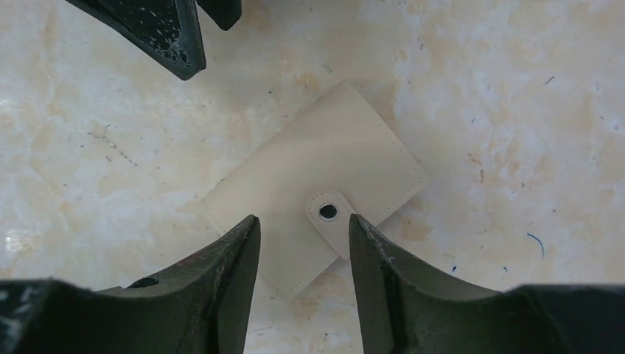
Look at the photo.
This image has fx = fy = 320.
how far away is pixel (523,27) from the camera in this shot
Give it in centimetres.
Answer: 19.3
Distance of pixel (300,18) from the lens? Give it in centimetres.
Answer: 18.3
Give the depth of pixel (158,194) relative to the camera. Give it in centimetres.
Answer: 18.7
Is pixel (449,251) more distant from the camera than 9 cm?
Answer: Yes.
